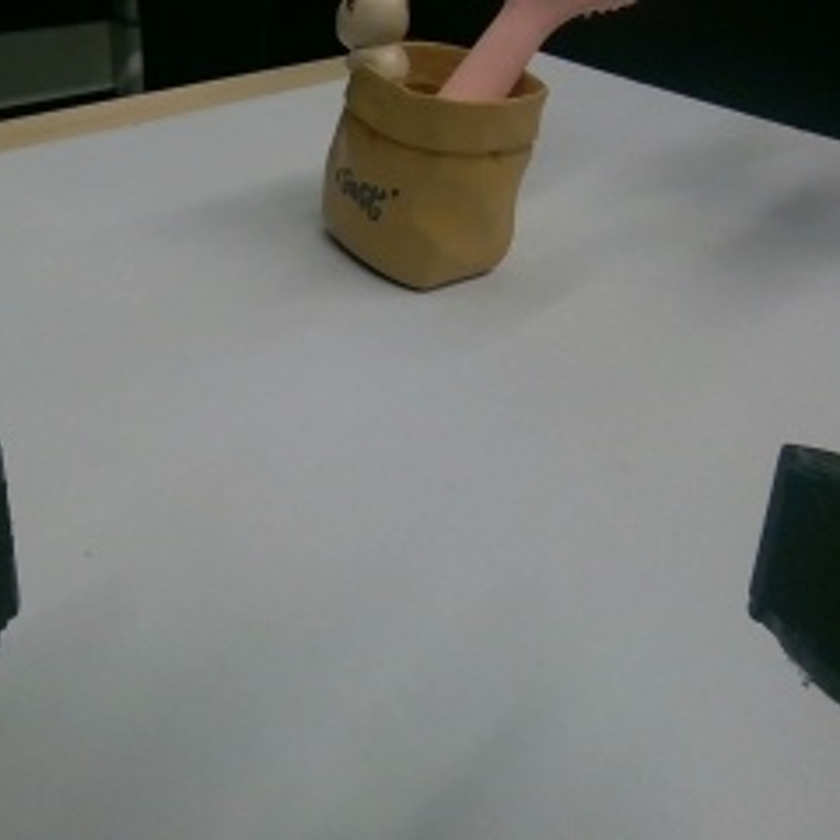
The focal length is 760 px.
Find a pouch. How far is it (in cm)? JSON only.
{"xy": [428, 166], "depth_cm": 28.0}
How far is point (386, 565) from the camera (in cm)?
20.4
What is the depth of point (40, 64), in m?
1.75
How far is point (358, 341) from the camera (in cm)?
28.4
